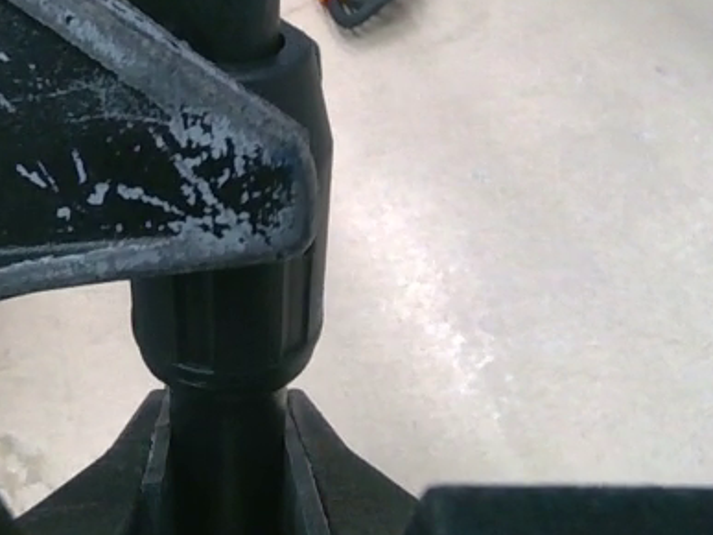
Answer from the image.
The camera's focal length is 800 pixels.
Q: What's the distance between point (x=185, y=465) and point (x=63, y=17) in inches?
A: 2.2
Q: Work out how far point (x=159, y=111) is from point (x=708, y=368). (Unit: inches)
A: 9.3
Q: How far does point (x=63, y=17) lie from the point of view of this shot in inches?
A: 2.7
